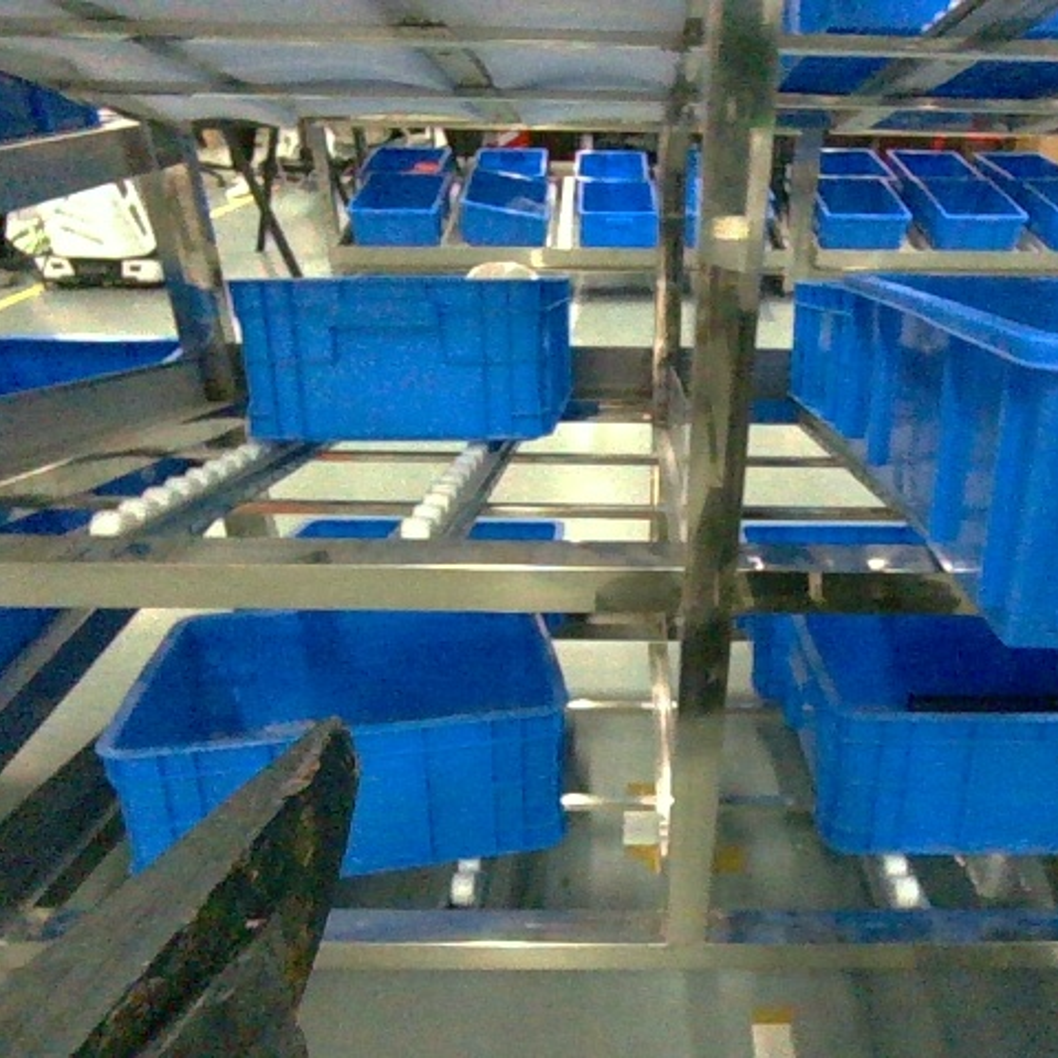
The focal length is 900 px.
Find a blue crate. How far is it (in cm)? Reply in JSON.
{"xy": [360, 358], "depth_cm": 85.9}
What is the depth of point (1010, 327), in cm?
47.8
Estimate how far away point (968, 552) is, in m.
0.546
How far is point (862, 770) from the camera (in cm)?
91.4
